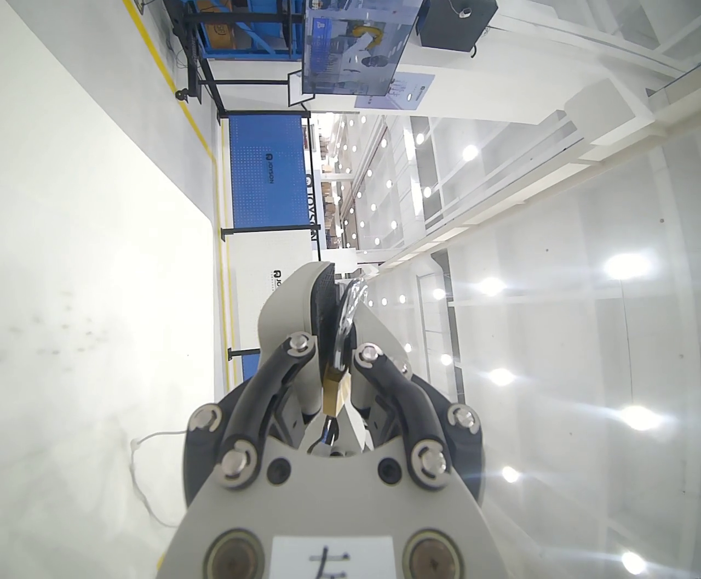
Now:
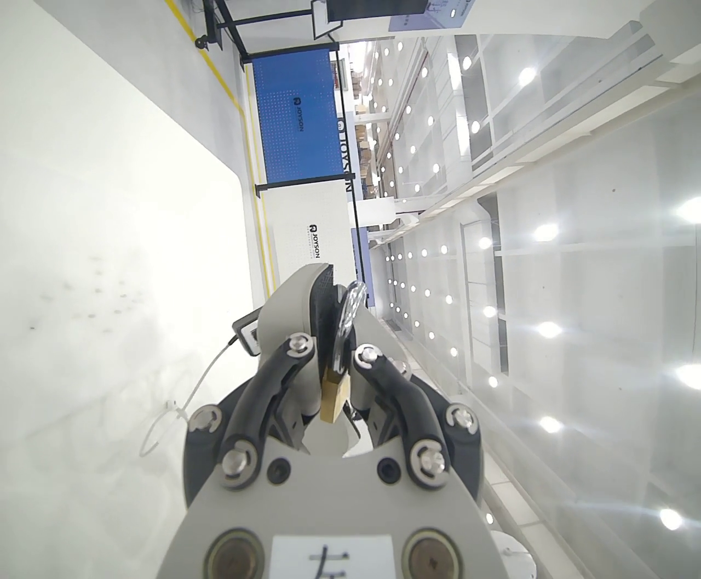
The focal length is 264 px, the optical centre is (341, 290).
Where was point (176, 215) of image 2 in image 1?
[149, 255]
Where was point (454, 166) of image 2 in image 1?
[410, 225]
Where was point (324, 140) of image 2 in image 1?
[292, 193]
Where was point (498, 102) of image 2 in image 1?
[446, 172]
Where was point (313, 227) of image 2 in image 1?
[277, 272]
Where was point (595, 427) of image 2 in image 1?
[552, 473]
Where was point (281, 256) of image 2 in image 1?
[242, 301]
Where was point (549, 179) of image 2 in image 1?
[491, 239]
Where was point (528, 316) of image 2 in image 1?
[481, 363]
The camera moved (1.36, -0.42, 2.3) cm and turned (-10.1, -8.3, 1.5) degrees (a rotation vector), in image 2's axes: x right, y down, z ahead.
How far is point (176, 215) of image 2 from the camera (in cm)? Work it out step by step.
Match in image 1: (149, 255)
Lens distortion: small
Corrected for the turn = (149, 255) rotated by (10.1, 8.3, -1.5) degrees = (195, 216)
Parallax in x = 195 - 176 = 19 px
Pixels from centre = 195 - 341 = -146 px
Depth = (focal length * move right - pixels from centre * move ahead) / parallax = (264 * 1.36 - (-146) * 2.3) / 19 = (359.04 - (-335.8)) / 19 = 694.84 / 19 = 36.6 cm
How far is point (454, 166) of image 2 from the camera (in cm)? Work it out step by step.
Match in image 1: (410, 225)
Lens distortion: small
Corrected for the turn = (410, 225) rotated by (10.1, 8.3, -1.5) degrees = (456, 165)
Parallax in x = 456 - 454 = 2 px, too small to triangulate
Estimated depth ≈ 657.0 cm
